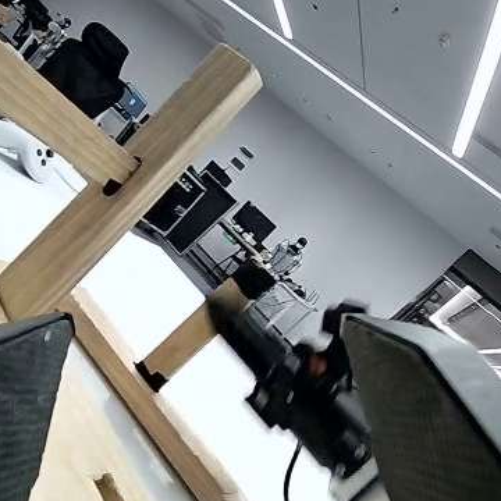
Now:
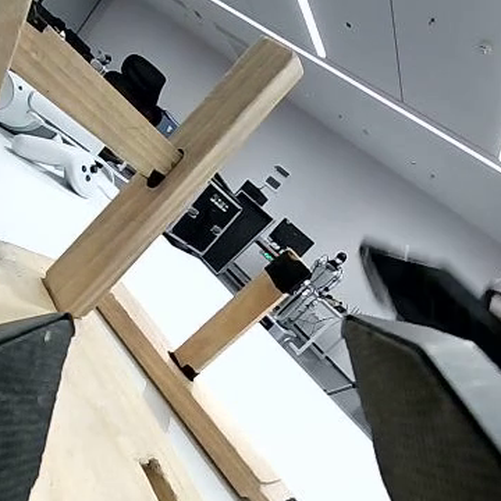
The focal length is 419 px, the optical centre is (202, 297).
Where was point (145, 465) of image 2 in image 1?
[98, 481]
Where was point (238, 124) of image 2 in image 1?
[197, 134]
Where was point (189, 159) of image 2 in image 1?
[147, 168]
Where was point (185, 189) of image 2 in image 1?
[142, 199]
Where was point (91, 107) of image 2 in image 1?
[43, 118]
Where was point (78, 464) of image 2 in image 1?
hidden
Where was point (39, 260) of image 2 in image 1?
out of view
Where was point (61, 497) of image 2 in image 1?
out of view
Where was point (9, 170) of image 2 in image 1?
out of view
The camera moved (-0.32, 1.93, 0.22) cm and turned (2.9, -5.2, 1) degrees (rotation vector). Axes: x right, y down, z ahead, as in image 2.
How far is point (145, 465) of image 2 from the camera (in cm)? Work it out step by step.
In image 1: (98, 481)
Lens distortion: small
Corrected for the turn = (98, 481) rotated by (-2.9, 5.2, -1) degrees = (139, 505)
Parallax in y = 505 - 465 = 40 px
Pixels from centre = 505 - 297 = 208 px
Depth = (focal length * move down - pixels from centre * move ahead) / parallax = (419 * 1.93 - 208 * 0.22) / 40 = (808.67 - 45.76) / 40 = 762.91 / 40 = 19.1 cm
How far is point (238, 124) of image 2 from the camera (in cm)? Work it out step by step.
In image 1: (197, 134)
Lens distortion: small
Corrected for the turn = (197, 134) rotated by (-2.9, 5.2, -1) degrees = (232, 157)
Parallax in y = 157 - 124 = 33 px
Pixels from centre = 157 - 297 = -140 px
Depth = (focal length * move down - pixels from centre * move ahead) / parallax = (419 * 1.93 - (-140) * 0.22) / 33 = (808.67 - (-30.8)) / 33 = 839.47 / 33 = 25.4 cm
